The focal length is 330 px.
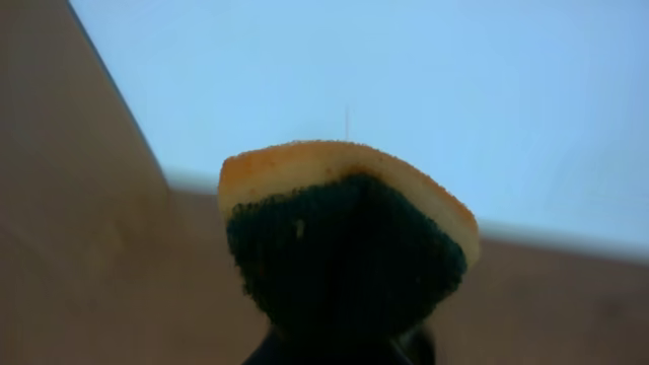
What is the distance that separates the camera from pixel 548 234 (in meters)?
0.477

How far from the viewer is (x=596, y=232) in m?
0.455

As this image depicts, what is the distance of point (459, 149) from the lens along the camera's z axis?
1.358ft

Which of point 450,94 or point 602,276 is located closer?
point 450,94

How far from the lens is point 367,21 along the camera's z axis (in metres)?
0.339

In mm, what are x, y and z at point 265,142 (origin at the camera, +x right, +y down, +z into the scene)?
(-93, -61, 494)

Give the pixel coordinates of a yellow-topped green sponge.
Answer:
(345,243)

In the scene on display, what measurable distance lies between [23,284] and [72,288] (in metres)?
0.057

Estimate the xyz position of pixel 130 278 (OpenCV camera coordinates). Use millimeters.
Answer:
(-282, 136, 469)

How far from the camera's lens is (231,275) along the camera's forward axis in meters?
0.467

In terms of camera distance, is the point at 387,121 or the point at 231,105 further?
the point at 231,105

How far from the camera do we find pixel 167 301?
443mm

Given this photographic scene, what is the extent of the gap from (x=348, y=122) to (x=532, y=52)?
8.40 inches

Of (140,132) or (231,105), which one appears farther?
(140,132)

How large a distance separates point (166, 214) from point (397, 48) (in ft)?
1.444

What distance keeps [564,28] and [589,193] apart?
0.217m

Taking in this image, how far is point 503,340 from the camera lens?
1.296 feet

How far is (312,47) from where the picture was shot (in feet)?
1.223
